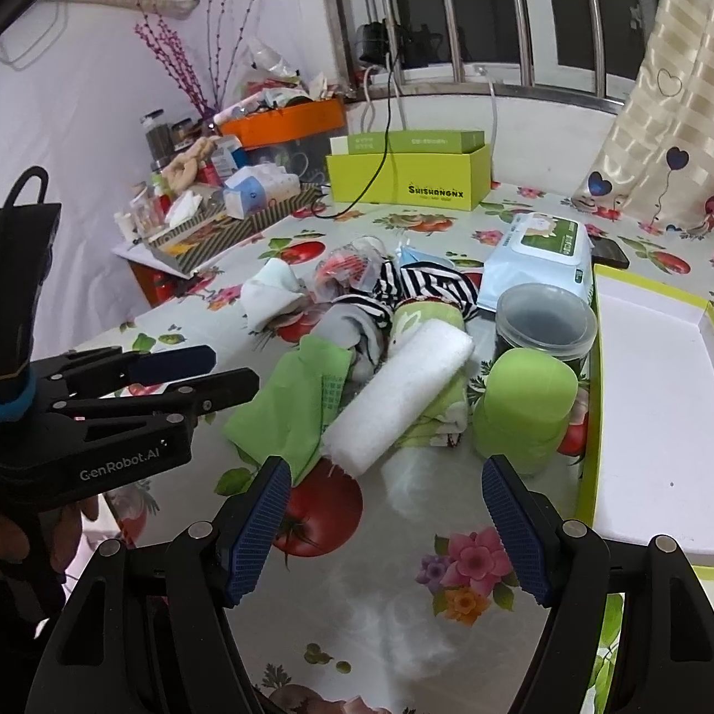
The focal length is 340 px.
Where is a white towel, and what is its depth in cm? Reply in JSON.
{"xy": [411, 379], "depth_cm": 18.3}
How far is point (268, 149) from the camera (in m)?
0.63
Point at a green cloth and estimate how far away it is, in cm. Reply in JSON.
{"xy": [285, 419], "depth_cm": 23.1}
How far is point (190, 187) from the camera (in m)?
0.67
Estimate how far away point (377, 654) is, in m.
0.13
